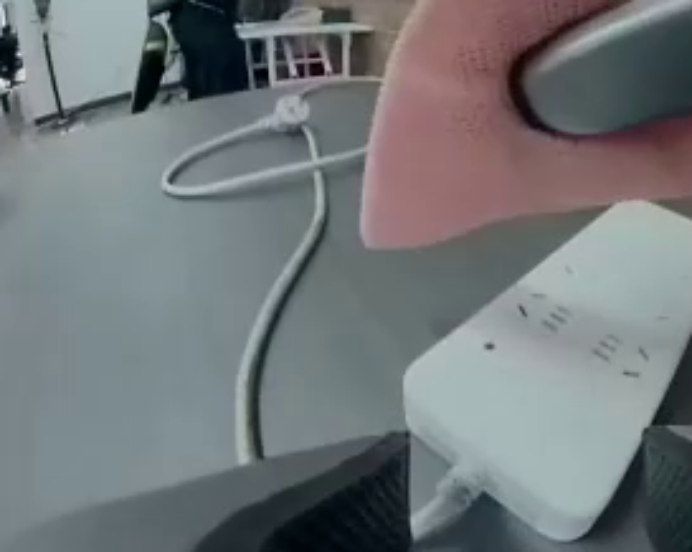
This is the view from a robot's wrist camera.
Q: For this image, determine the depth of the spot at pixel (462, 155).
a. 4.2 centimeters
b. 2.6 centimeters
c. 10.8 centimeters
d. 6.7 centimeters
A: c
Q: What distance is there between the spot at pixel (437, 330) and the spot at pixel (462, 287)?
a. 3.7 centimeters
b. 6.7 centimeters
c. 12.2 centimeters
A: a
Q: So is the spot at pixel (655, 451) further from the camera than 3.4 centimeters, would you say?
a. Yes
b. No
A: a
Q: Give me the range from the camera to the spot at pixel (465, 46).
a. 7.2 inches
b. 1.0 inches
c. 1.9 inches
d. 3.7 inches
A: d
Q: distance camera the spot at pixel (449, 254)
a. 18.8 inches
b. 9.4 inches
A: b
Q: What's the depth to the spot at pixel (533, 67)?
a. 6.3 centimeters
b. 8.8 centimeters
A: b
